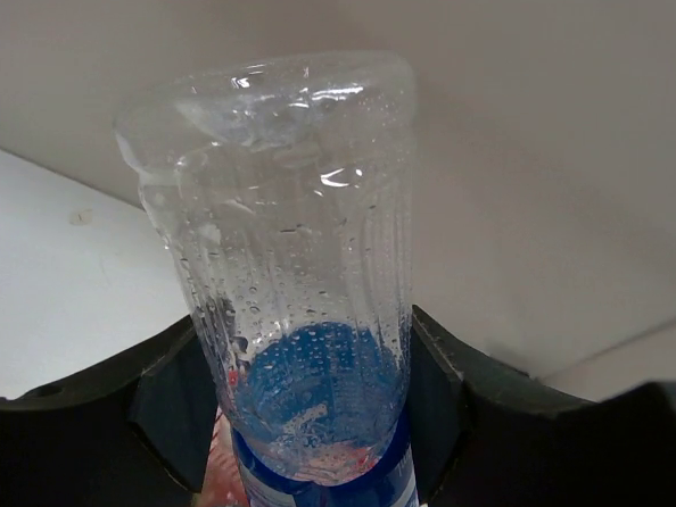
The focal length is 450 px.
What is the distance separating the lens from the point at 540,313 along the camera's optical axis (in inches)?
28.30

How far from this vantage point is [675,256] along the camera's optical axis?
58.1 cm

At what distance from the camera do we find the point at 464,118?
1.546 ft

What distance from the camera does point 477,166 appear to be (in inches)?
20.33

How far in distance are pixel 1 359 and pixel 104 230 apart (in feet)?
0.624

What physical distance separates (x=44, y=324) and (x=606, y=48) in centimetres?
62.0

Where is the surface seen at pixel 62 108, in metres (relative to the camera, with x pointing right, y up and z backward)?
(-0.341, 0.179, -0.543)

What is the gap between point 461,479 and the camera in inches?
3.12

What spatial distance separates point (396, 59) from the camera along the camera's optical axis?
0.426 m

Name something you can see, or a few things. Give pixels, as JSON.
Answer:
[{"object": "bottle", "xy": [287, 235]}]

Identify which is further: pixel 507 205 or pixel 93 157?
pixel 93 157

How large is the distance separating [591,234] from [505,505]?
593 millimetres

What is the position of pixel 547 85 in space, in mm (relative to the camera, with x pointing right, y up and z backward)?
(201, 161, -431)

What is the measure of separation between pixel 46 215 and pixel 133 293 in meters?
0.143

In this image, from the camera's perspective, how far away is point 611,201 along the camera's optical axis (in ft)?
1.732

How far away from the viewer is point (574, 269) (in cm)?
62.8

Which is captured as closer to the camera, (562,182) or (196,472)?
(196,472)

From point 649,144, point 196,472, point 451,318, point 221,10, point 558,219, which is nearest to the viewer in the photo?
point 196,472
